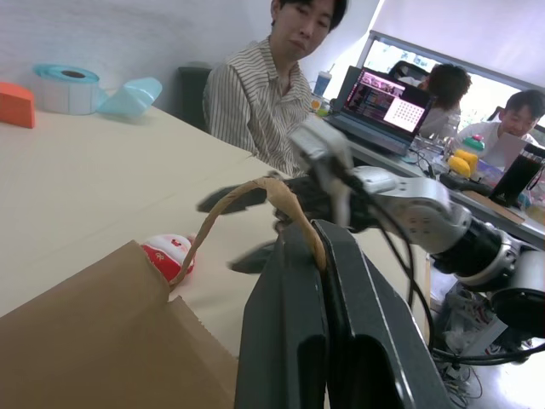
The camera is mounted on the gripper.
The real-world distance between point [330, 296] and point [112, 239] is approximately 376mm.
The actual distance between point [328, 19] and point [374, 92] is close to 425mm.
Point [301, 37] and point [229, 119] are 291mm apart.
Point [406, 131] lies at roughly 1197mm from the camera.
